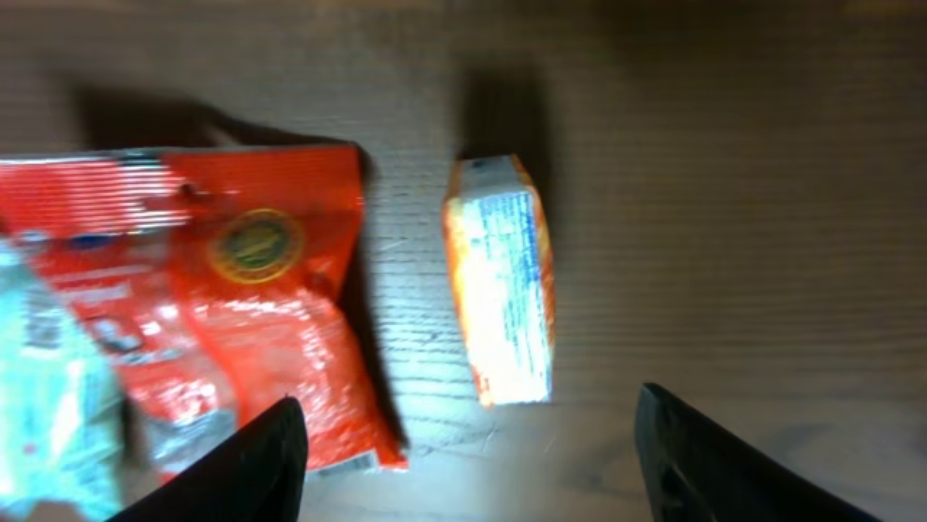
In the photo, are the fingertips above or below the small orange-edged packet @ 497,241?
In the photo, the fingertips are below the small orange-edged packet @ 497,241.

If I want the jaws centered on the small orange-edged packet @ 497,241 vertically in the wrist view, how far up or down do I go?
I'd say 2.0 cm up.

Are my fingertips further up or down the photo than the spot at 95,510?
The fingertips are further up in the photo.

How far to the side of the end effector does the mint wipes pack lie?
It comes to 16.0 cm to the left.

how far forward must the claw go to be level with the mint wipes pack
7.5 cm or so.

